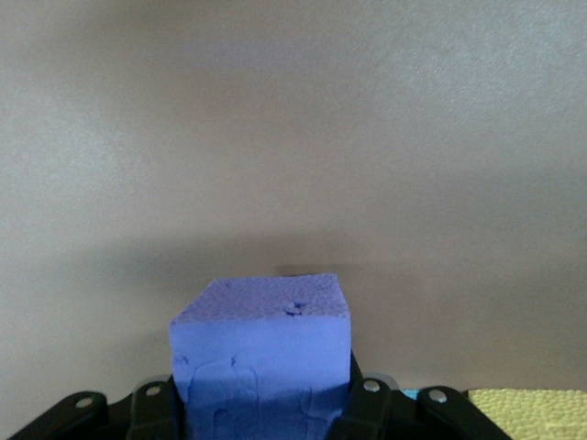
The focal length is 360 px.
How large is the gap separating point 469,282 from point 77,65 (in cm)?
24.2

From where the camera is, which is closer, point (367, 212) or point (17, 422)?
point (367, 212)

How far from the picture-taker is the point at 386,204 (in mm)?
184

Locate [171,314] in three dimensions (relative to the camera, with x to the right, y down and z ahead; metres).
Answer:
(-0.074, 0.056, 0.213)

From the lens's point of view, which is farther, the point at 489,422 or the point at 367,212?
the point at 367,212

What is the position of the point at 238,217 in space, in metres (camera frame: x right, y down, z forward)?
(-0.032, -0.002, 0.196)

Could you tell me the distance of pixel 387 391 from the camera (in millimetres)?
110

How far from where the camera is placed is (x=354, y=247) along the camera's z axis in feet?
0.624

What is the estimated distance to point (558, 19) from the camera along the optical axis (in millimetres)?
160

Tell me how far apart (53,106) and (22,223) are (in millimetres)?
75

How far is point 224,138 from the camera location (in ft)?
0.621

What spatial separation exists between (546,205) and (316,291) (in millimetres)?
127

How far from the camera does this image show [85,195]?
207 mm

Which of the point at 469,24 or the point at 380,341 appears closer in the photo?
the point at 469,24

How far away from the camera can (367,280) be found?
0.631 feet

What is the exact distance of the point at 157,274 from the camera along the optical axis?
0.686 feet

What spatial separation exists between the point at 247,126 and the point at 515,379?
7.82 inches

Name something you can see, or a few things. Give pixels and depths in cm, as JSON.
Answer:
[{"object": "purple block", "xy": [261, 358], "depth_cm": 11.1}]
